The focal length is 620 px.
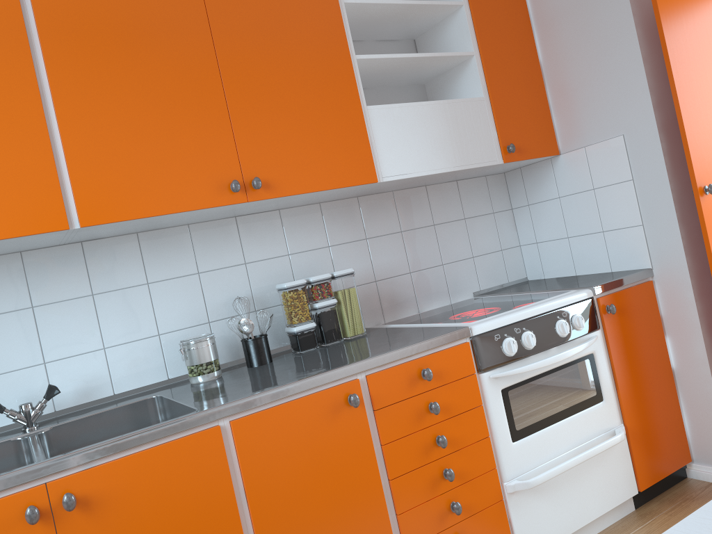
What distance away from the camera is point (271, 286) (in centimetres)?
241

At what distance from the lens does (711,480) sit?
2.41 meters

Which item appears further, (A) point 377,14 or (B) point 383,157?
(A) point 377,14

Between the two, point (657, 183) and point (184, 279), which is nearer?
point (184, 279)

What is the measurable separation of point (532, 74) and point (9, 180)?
83.7 inches

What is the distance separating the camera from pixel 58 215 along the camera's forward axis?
1735 millimetres

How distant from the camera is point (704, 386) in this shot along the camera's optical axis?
2.39 metres

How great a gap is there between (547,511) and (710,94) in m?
1.65

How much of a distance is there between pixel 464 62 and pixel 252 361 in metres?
1.55

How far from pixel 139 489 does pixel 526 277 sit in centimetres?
218

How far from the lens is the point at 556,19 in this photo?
265 cm

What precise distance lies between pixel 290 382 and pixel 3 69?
1.17m

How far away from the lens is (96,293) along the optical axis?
2.10 m

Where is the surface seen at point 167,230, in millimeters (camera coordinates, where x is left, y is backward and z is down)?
(616, -2236, -108)

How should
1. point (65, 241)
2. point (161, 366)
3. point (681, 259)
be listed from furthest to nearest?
point (681, 259)
point (161, 366)
point (65, 241)

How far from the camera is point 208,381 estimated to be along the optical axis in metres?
2.04

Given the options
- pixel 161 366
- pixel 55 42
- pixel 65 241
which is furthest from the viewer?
pixel 161 366

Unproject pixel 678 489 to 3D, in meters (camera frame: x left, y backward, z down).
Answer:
(-1.34, -2.42, 0.90)

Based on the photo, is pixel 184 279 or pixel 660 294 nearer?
pixel 184 279

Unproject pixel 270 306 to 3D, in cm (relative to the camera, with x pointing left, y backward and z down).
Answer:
(26, -240, 18)

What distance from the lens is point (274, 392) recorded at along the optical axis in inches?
65.2

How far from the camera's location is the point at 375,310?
2623 millimetres

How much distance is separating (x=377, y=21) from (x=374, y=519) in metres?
1.90
